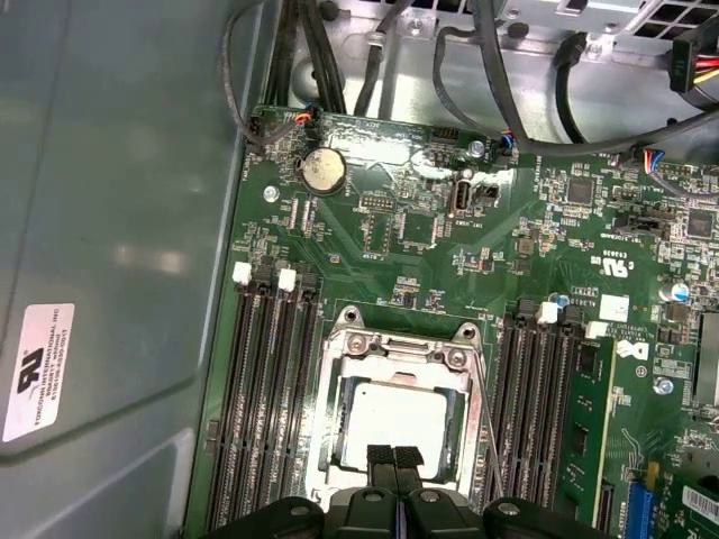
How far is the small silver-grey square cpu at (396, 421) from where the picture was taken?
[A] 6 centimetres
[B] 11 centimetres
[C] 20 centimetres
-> C
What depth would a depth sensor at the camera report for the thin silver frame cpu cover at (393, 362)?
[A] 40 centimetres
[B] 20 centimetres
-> B
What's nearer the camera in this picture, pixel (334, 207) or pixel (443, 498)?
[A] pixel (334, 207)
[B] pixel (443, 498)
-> B
